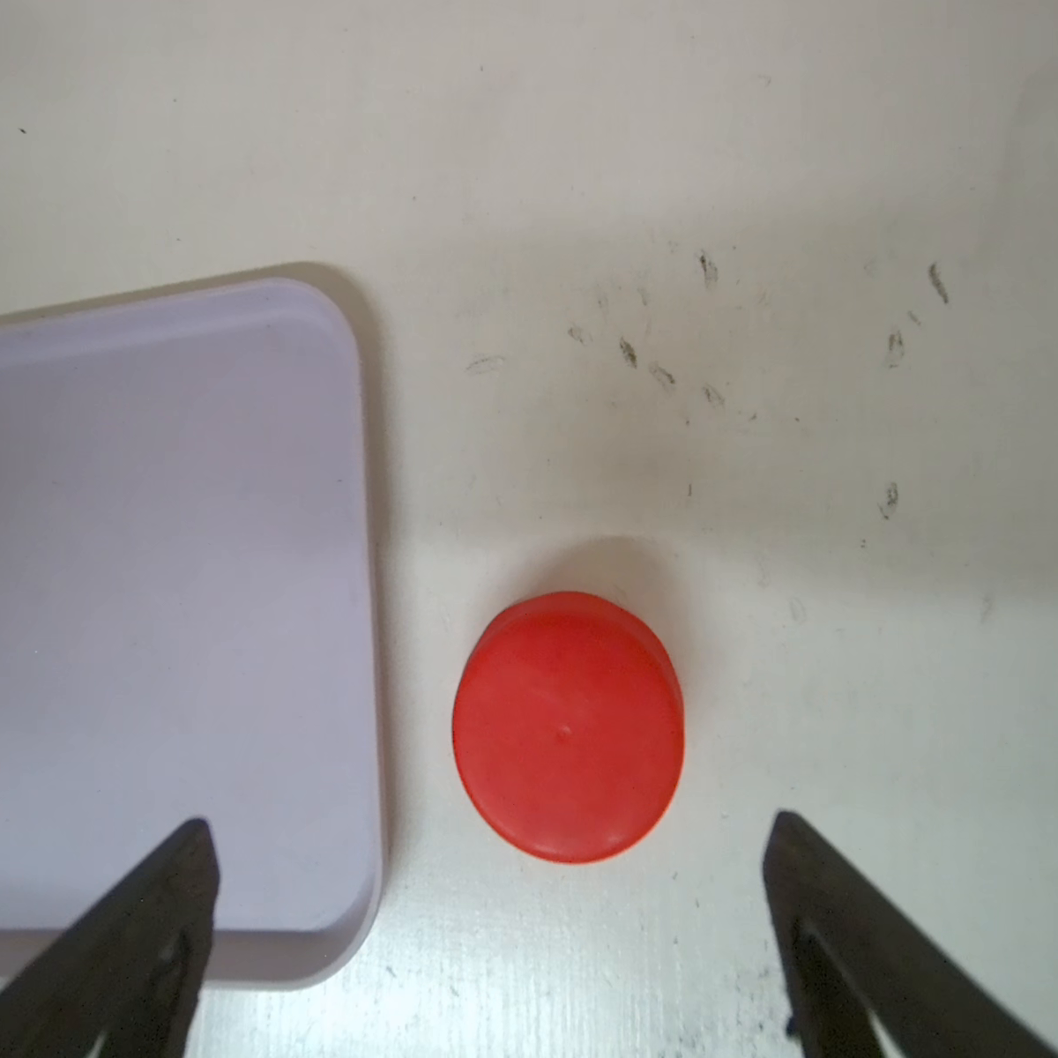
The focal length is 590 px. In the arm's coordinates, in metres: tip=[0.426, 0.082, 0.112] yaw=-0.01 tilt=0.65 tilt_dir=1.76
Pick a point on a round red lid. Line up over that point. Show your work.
Round red lid: at (569, 729)
Where the gripper would land: (518, 759)
Error right in the picture ~ 0.014 m
Error up in the picture ~ 0.007 m
Picture right, in the arm's axes = (cos(yaw), sin(yaw)) = (cos(-0.01), sin(-0.01)) = (1.000, -0.010)
Picture up, in the arm's axes = (-sin(yaw), cos(yaw)) = (0.010, 1.000)
Move = error right * picture right + error up * picture up = 0.014 * (1.000, -0.010) + 0.007 * (0.010, 1.000) = (0.014, 0.007) m
New position = tip + move = (0.426, 0.082) + (0.014, 0.007) = (0.440, 0.089) m
Length of the move = sqrt(0.014**2 + 0.007**2) = 0.016 m
Already lined up (within 0.02 m)? 0.016 < 0.02, so yes
